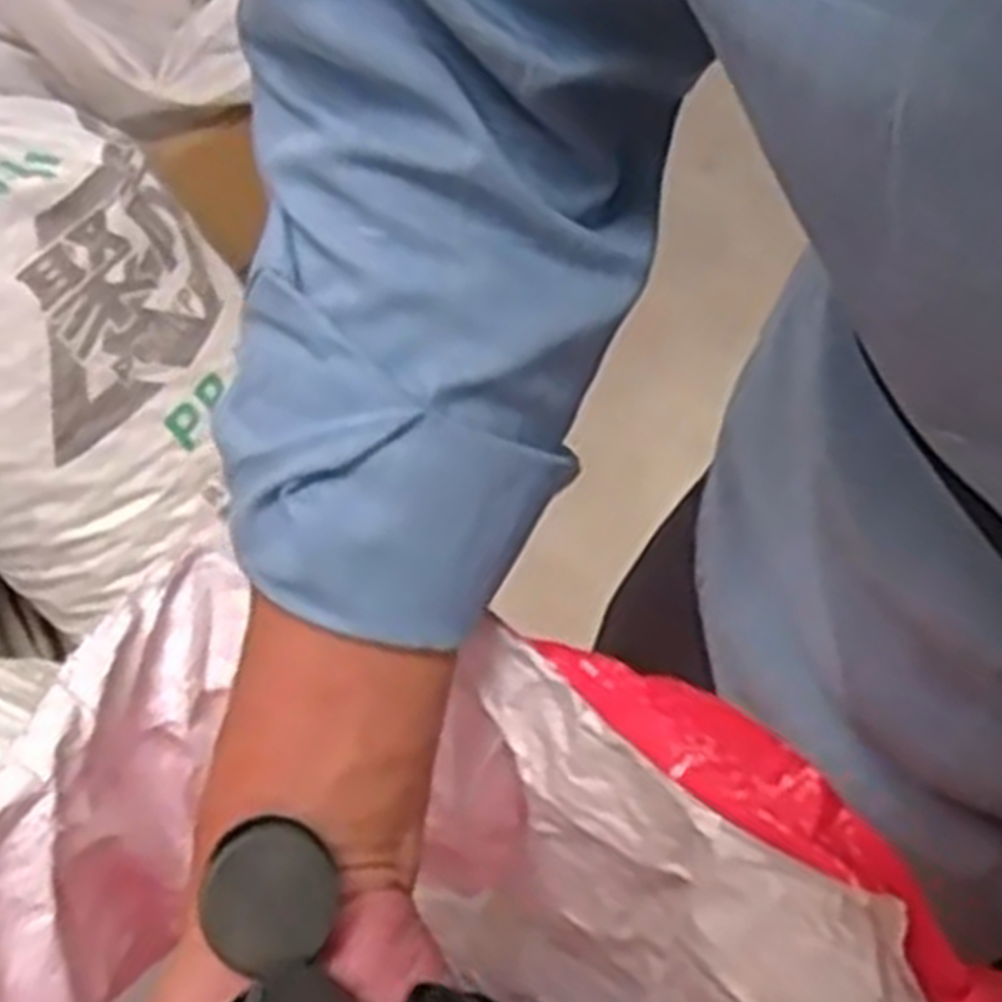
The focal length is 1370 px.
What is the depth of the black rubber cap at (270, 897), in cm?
33.4
